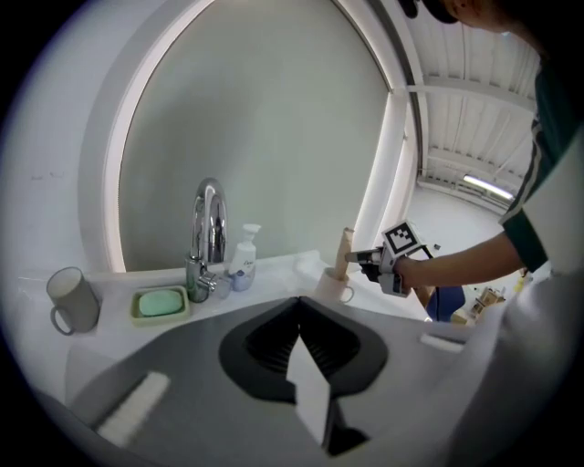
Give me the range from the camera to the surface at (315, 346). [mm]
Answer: 79 millimetres.
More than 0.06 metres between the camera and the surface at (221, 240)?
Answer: Yes.
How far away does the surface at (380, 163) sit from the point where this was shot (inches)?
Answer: 43.5 inches.
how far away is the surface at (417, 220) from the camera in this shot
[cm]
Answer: 279.1 centimetres.
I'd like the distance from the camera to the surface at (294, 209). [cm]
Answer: 64.5 centimetres.
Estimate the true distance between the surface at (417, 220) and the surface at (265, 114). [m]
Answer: 4.028 metres.
